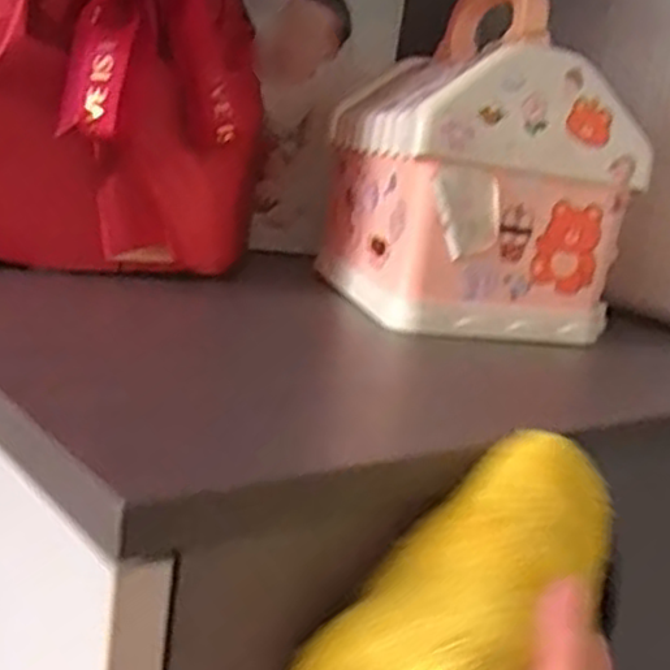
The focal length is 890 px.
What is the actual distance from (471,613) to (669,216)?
1.321ft

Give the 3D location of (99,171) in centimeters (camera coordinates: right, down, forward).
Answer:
(-13.1, -9.1, 49.6)

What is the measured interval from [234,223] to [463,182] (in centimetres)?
16.9

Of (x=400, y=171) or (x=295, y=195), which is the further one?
(x=295, y=195)

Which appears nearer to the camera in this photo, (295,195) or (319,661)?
(319,661)

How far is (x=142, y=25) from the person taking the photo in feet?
1.556

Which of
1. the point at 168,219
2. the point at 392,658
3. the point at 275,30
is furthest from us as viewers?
the point at 275,30

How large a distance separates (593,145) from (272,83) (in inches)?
10.82

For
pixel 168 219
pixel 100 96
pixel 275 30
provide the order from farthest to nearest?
pixel 275 30 > pixel 168 219 > pixel 100 96

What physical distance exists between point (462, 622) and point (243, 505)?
0.243 feet

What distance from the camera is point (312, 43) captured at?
2.197 ft

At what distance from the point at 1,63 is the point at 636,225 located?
1.328 ft

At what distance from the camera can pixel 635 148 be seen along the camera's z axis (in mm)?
495

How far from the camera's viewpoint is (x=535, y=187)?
48.5 centimetres

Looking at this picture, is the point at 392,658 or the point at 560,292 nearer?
the point at 392,658

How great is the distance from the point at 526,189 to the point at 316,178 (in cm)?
24.8

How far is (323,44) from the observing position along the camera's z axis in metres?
0.673

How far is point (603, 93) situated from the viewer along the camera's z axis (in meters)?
0.492

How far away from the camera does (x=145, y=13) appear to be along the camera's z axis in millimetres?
475

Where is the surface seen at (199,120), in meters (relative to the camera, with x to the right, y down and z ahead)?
(-0.074, -0.117, 0.488)

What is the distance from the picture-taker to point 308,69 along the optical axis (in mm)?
676

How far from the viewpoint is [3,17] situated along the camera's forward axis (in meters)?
0.489

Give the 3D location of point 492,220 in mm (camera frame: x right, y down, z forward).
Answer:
(85, -61, 482)
